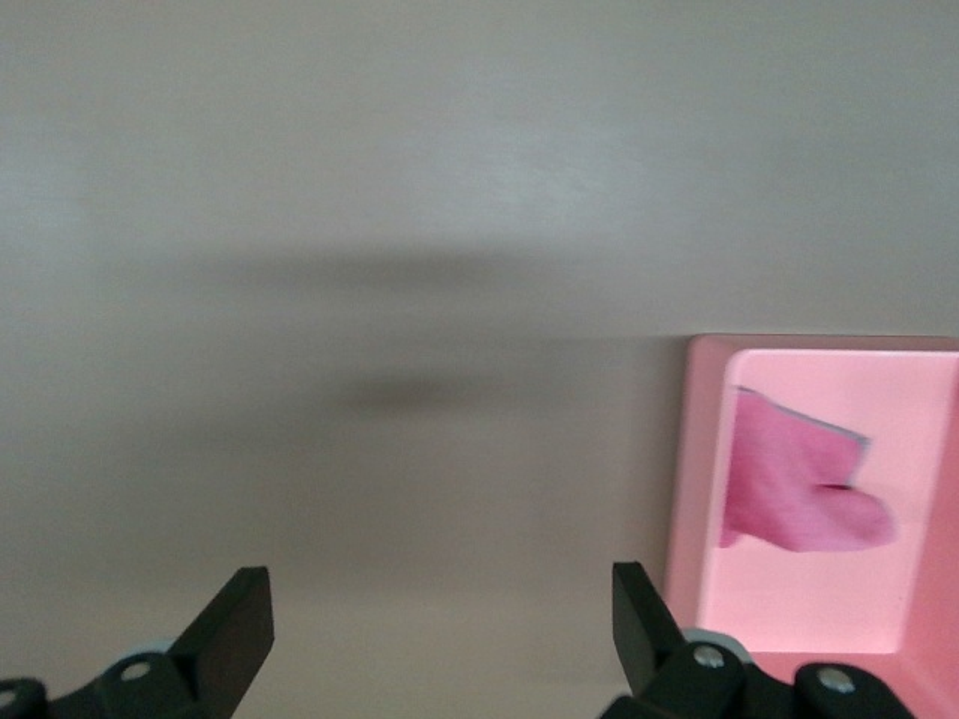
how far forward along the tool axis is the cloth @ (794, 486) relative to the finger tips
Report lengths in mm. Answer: The approach depth from the fingertips to the cloth @ (794, 486) is about 316 millimetres.
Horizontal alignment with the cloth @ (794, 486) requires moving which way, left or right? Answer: To reach the cloth @ (794, 486), the hand has to go right.
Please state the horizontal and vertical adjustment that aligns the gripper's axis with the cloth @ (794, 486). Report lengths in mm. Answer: The alignment correction needed for the cloth @ (794, 486) in gripper coordinates is 279 millimetres right and 83 millimetres down.
